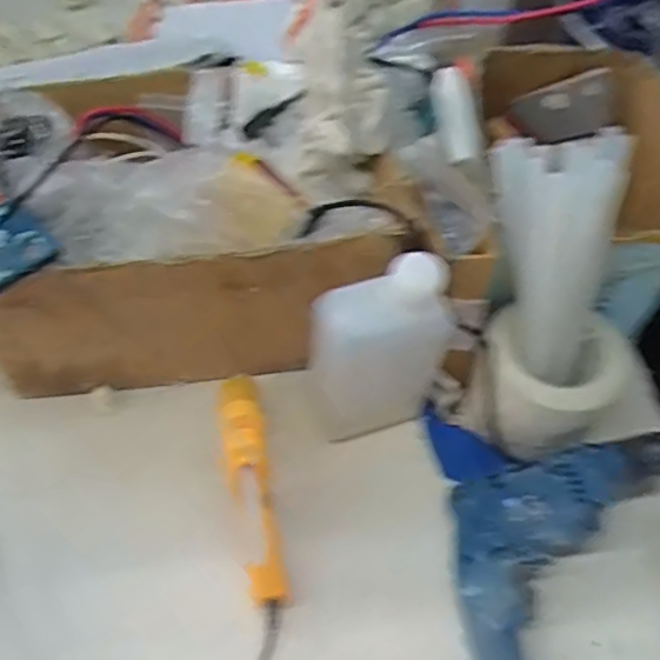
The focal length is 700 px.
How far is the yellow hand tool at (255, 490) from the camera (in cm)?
57.3
